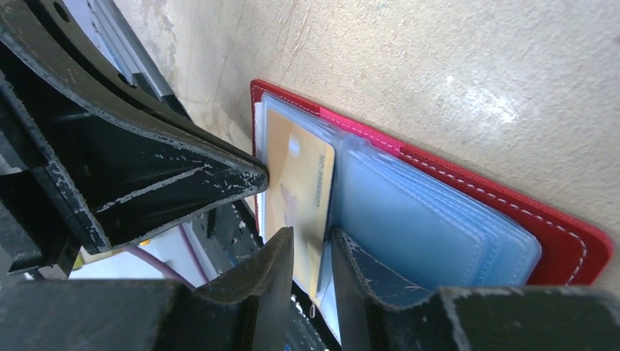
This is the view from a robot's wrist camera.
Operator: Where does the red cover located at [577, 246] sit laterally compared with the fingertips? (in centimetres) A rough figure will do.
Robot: right by 6cm
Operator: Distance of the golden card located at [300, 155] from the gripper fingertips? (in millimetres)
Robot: approximately 38mm
